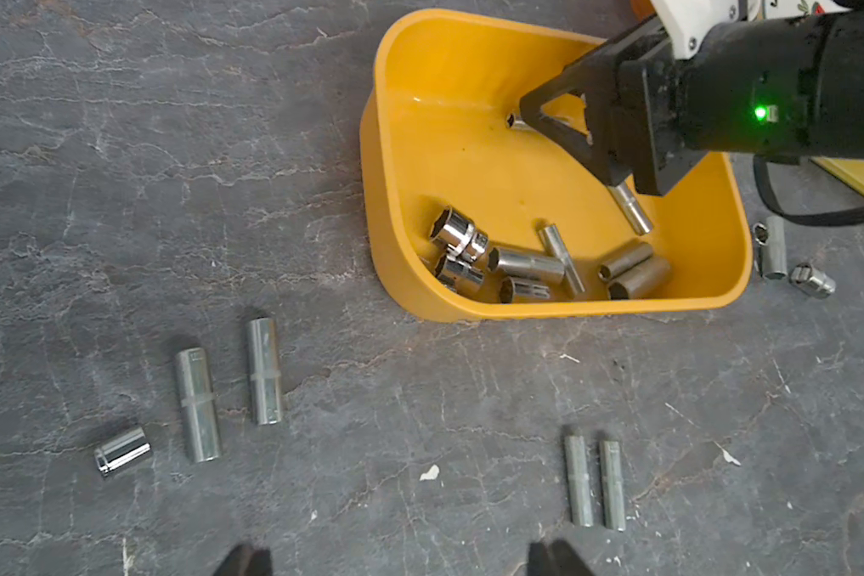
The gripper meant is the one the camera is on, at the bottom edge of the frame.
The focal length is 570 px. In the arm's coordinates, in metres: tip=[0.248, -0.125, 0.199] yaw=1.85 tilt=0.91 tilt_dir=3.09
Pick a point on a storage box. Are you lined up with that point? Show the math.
Storage box: at (478, 44)
Spot straight below the gripper: (233, 511)
Gap right in the picture ≈ 0.113 m
Gap up in the picture ≈ 0.240 m
Picture right, in the arm's axes = (cos(yaw), sin(yaw)) = (cos(1.85), sin(1.85)) = (-0.276, 0.961)
Picture up, in the arm's axes = (-sin(yaw), cos(yaw)) = (-0.961, -0.276)
Move = gap right · picture right + gap up · picture up = 0.113 · (-0.276, 0.961) + 0.240 · (-0.961, -0.276) = (-0.262, 0.042) m
Target = tip + move = (0.248, -0.125) + (-0.262, 0.042) = (-0.014, -0.083) m
Distance to move = √((-0.262)² + 0.042²) = 0.265 m
Lined up (within 0.02 m)? 0.265 ≥ 0.02, so no
